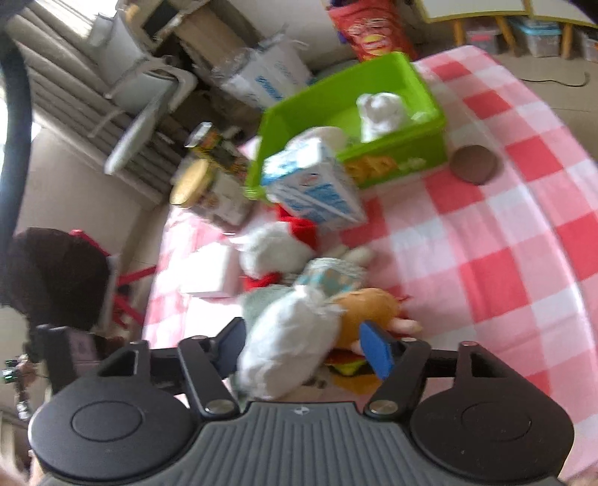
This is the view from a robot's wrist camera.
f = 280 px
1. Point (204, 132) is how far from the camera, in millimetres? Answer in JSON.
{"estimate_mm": 392}
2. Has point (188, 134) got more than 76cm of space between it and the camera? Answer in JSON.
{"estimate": true}
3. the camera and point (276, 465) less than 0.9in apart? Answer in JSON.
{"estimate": false}
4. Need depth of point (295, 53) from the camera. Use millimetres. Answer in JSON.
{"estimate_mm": 960}
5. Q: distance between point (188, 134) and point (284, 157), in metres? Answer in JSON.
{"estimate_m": 1.659}
